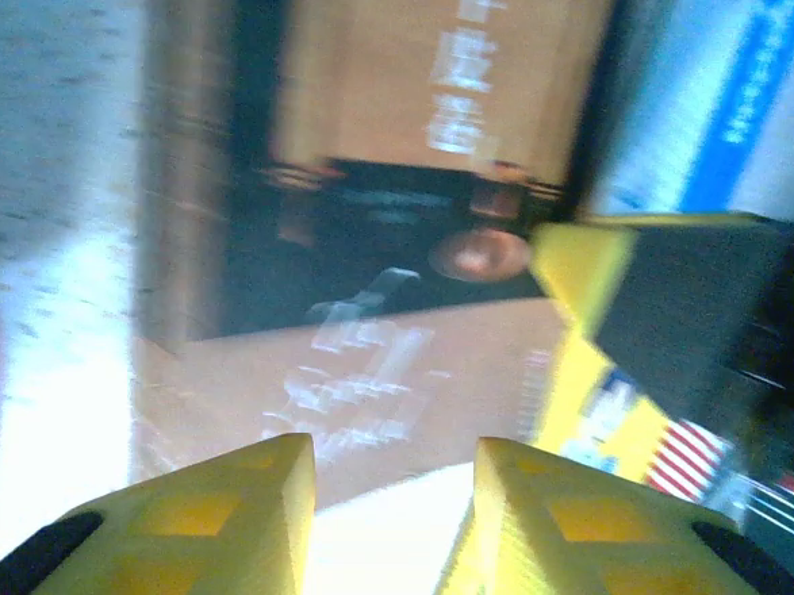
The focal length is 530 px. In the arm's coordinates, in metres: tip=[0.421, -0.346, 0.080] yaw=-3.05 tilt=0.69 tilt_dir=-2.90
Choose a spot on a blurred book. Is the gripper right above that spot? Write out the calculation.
Blurred book: at (414, 96)
Going straight down, the gripper lands at: (247, 332)
Error right in the picture ≈ 0.050 m
Error up in the picture ≈ 0.057 m
Picture right, in the arm's axes = (cos(yaw), sin(yaw)) = (cos(-3.05), sin(-3.05)) = (-0.996, -0.091)
Picture up, in the arm's axes = (-sin(yaw), cos(yaw)) = (0.091, -0.996)
Move = error right × picture right + error up × picture up = 0.050 × (-0.996, -0.091) + 0.057 × (0.091, -0.996) = (-0.045, -0.061) m
New position = tip + move = (0.421, -0.346) + (-0.045, -0.061) = (0.376, -0.407) m
Distance to move = √((-0.045)² + (-0.061)²) = 0.076 m
Lined up (within 0.02 m)? 0.076 ≥ 0.02, so no
